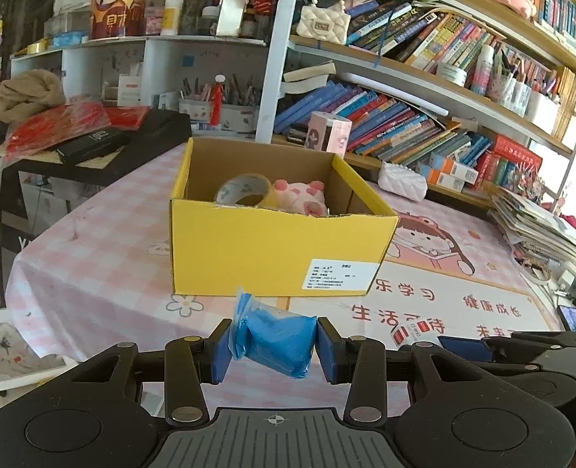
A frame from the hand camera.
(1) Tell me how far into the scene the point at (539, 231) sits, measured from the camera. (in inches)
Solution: 22.4
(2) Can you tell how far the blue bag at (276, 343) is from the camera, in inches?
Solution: 4.8
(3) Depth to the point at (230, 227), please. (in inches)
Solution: 11.2
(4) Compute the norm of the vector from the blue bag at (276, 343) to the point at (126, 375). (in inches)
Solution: 2.7
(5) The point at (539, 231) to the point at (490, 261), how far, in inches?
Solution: 7.8
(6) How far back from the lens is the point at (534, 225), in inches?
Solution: 22.4
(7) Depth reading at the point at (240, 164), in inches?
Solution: 18.4
